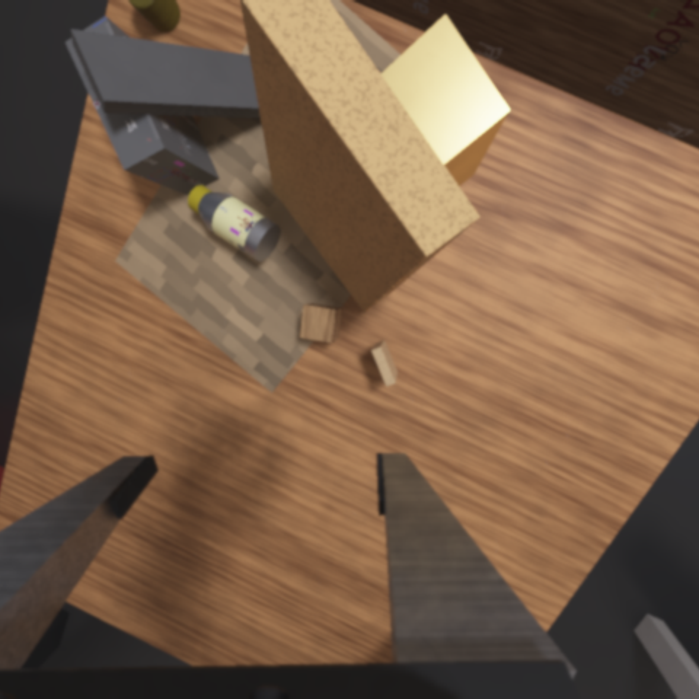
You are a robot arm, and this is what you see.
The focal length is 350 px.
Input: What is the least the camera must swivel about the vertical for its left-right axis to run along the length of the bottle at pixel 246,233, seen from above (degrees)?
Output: About 31 degrees.
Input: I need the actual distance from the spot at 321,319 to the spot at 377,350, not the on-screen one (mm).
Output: About 72 millimeters.
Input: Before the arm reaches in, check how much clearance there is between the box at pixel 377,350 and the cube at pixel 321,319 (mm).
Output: About 46 millimeters.
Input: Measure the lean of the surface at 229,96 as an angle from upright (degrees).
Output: About 43 degrees.
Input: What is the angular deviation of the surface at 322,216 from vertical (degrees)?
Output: About 22 degrees.
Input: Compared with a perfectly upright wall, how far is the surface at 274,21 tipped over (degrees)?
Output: About 68 degrees.
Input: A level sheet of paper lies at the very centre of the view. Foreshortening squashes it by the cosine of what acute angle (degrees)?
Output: About 15 degrees.
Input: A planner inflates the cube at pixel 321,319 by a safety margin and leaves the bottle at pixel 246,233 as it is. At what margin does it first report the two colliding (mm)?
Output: About 72 millimeters.
